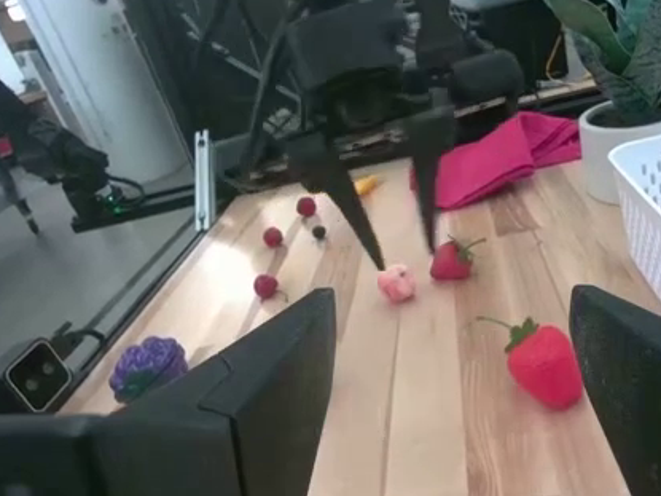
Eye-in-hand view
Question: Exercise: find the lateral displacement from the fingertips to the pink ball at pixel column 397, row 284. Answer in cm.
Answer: 1.7 left

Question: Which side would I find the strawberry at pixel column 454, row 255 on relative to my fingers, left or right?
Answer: right

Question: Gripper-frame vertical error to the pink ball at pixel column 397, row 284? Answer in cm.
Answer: 14.1 down

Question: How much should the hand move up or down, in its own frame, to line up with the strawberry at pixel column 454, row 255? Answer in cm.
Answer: 12.5 down

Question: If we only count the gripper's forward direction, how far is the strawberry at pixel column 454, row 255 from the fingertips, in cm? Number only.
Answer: 29.4

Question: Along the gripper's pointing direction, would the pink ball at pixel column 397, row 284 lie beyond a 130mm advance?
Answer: yep

